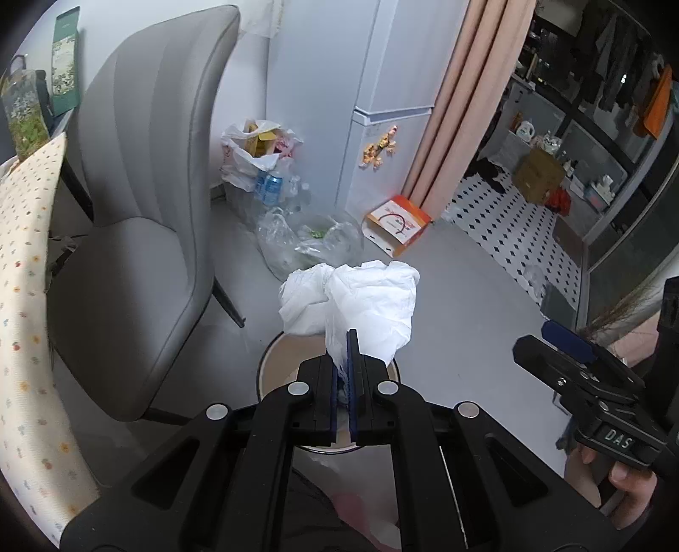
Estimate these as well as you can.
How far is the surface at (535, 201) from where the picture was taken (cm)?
Roughly 180.1 cm.
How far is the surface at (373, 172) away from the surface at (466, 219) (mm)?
Roughly 821 mm.
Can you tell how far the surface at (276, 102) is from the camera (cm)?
Roughly 86.9 cm.
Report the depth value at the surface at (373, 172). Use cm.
Roughly 90.1 cm.
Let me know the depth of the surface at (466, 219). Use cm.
Roughly 141.5 cm.
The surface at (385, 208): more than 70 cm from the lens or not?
Yes.
